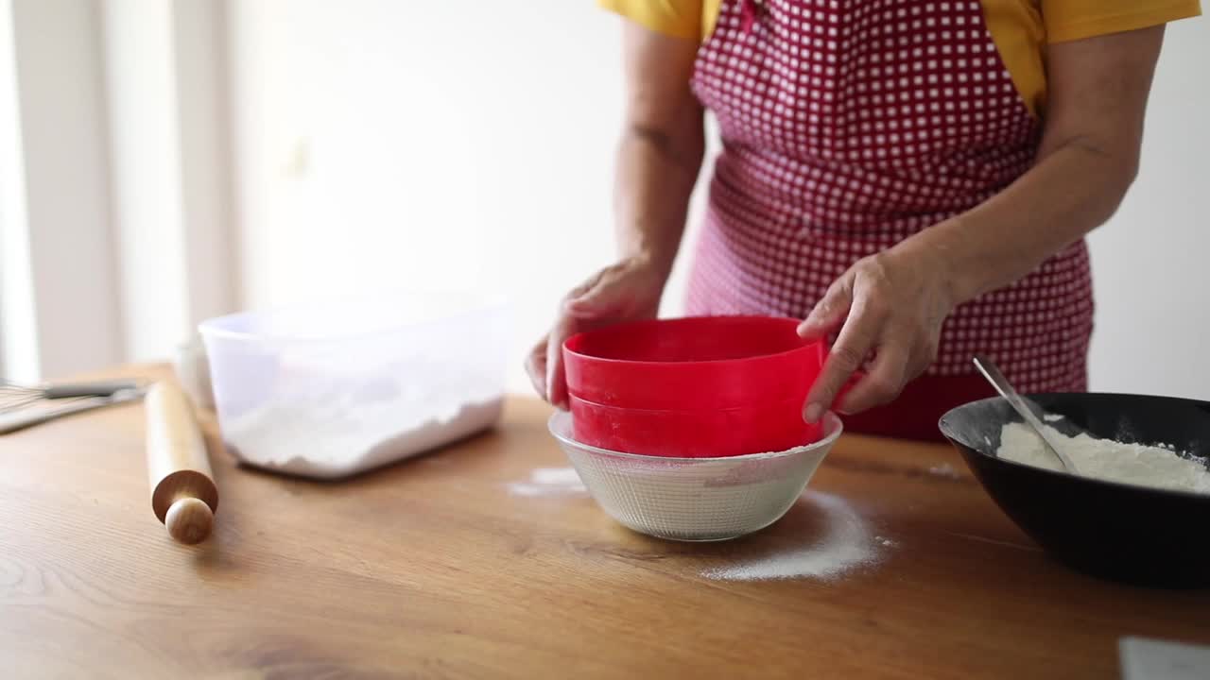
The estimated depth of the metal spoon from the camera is 37 inches.
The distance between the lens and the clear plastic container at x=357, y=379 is 44 inches.
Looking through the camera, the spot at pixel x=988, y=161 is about 47 inches away.
